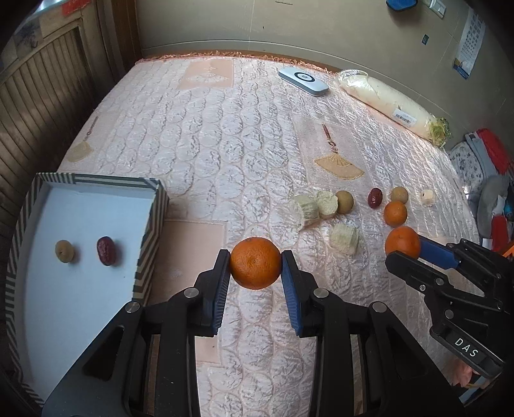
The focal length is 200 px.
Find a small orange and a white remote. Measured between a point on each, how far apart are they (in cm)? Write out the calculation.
Small orange: at (256, 259), depth ≈ 10.8 cm
White remote: at (295, 75), depth ≈ 31.5 cm
Offset in the image plane ≈ 29.9 cm
Depth offset = 31.5 − 10.8 = 20.7 cm
Total distance = √(offset in the image plane² + depth offset²) = √(29.9² + 20.7²) = 36.4 cm
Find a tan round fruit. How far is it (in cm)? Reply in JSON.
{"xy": [345, 199], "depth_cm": 19.6}
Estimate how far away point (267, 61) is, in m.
0.367
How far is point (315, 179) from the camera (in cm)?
22.7
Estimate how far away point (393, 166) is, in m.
0.262
